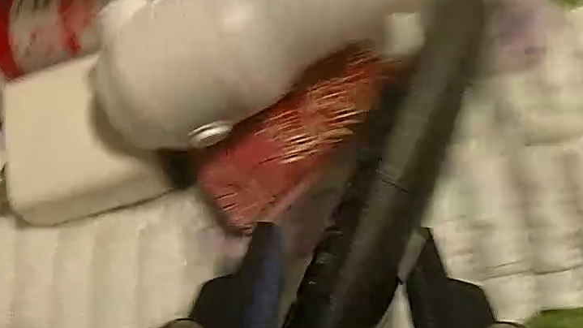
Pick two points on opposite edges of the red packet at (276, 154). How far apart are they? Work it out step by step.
Physical span ≈ 7.2 cm
Endpoints: (214, 203), (390, 66)
Span in the image = √((390 − 214)² + (203 − 66)²) = 223 px
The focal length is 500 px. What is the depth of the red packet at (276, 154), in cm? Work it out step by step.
Depth = focal length × physical span ÷ span in the image = 500 × 7.2 ÷ 223 = 16.1 cm
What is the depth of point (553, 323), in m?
0.125
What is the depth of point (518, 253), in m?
0.136
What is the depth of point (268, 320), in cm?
8.5
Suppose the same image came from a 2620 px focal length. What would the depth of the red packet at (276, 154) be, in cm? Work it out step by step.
Depth = focal length × physical span ÷ span in the image = 2620 × 7.2 ÷ 223 = 84.6 cm
